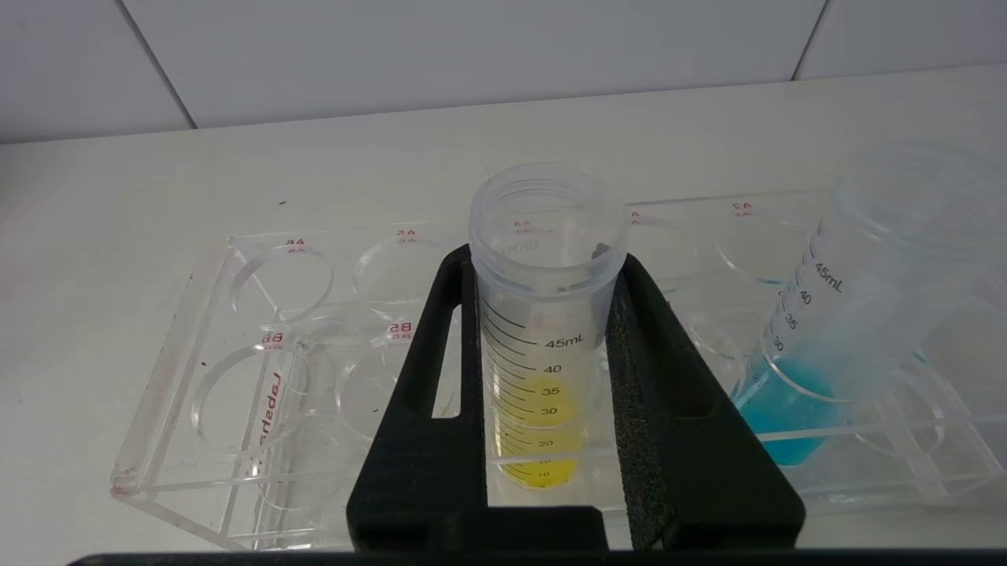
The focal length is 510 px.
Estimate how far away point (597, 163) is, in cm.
29.2
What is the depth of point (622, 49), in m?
0.314
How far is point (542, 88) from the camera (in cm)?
33.0
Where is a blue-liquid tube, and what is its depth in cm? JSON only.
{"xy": [907, 240], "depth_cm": 9.3}
